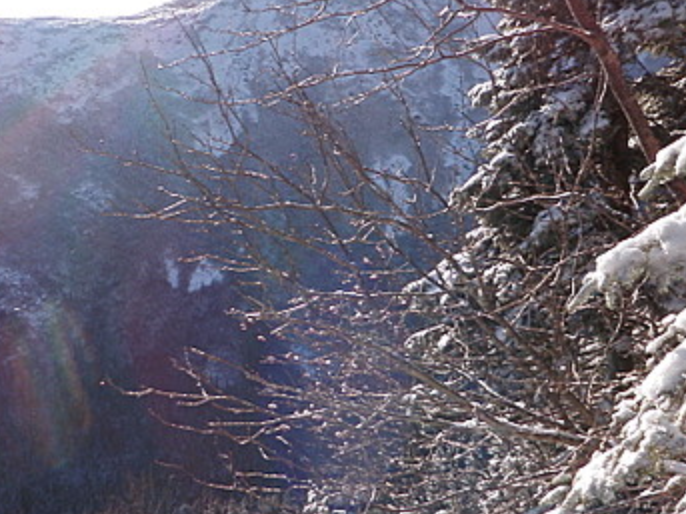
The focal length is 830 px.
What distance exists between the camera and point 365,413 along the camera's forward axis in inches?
170

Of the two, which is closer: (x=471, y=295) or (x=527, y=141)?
(x=471, y=295)

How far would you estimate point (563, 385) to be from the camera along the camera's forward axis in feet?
11.7

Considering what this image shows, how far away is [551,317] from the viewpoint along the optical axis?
171 inches

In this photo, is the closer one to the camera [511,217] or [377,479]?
[377,479]

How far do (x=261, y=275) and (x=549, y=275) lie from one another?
1.38 metres

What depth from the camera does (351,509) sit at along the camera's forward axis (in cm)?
623

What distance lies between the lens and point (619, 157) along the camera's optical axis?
950 centimetres

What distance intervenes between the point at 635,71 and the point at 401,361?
983 centimetres

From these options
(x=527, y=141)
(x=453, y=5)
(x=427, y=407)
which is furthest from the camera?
(x=527, y=141)

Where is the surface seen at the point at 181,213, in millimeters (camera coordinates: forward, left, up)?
(3799, 765, 210)

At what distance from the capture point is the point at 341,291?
4.03 metres

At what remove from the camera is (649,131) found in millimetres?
3208

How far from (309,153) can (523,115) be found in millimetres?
5873

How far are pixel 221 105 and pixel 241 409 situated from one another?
5.42ft

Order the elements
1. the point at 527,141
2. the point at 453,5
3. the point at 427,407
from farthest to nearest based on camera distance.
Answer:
the point at 527,141 → the point at 427,407 → the point at 453,5

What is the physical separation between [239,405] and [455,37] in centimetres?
219

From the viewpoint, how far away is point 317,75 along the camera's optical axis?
3.38 m

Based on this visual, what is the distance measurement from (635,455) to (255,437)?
263 centimetres

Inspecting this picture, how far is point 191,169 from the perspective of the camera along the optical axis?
366 cm

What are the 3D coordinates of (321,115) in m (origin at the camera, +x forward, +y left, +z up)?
(3.50, 0.10, 0.61)

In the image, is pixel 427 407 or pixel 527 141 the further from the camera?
pixel 527 141

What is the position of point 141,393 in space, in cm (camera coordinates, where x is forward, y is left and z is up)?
(417, 104, -69)
